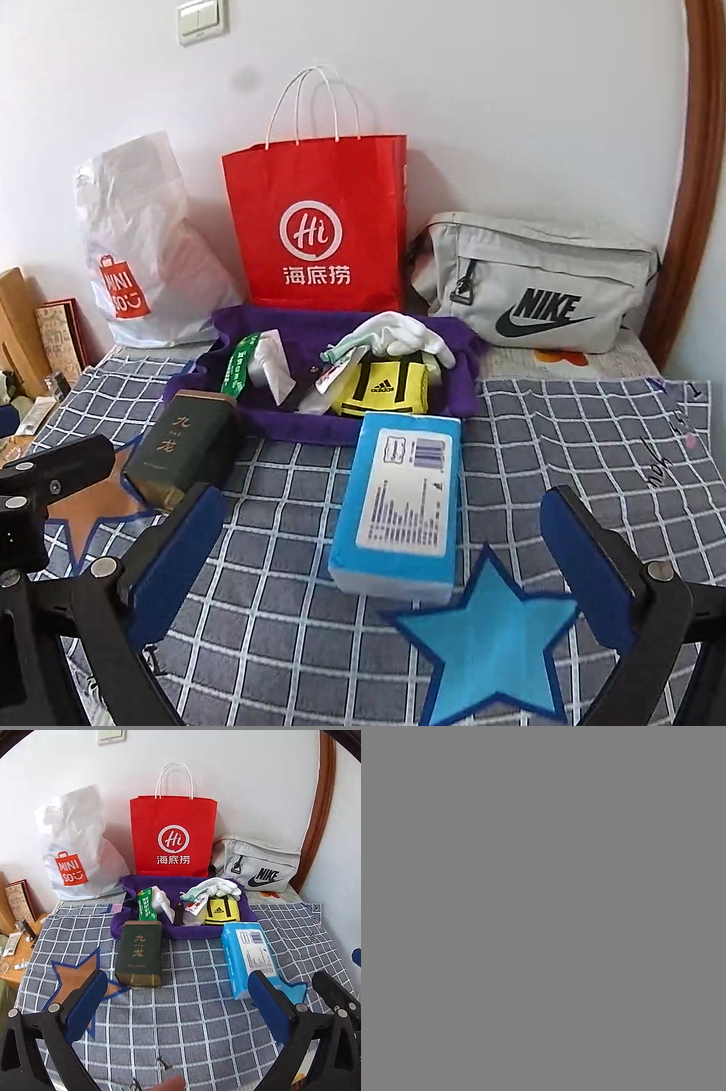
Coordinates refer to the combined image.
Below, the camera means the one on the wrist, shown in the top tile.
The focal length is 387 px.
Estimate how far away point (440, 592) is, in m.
0.247
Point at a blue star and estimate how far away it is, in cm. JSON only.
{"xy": [491, 640], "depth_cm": 23.6}
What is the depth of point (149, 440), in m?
0.324
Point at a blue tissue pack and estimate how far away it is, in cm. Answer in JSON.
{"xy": [407, 490], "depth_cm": 29.1}
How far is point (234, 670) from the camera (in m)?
0.218
